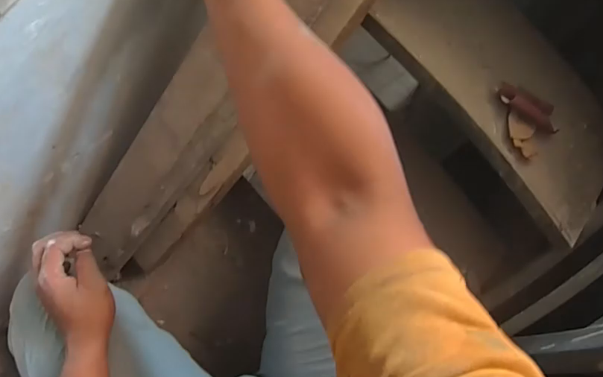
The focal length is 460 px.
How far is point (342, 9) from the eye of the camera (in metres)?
0.464

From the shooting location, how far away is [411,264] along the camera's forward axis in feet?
0.851

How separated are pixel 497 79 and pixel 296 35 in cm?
40.2

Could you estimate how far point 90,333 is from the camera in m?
0.425

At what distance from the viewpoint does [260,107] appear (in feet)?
1.100

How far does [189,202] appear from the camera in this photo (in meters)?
0.644

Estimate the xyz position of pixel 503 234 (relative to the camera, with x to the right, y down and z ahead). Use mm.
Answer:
(342, 88, 716)

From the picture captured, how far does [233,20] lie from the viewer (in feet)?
1.120

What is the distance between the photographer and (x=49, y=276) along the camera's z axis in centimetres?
42.3

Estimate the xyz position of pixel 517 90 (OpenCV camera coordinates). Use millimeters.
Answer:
(313, -117, 589)

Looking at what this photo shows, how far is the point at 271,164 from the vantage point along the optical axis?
1.103 ft

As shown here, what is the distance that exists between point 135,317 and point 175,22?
0.409 meters

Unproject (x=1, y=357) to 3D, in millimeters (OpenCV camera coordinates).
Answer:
(-496, 332, 653)

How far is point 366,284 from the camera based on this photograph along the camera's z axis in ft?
0.847
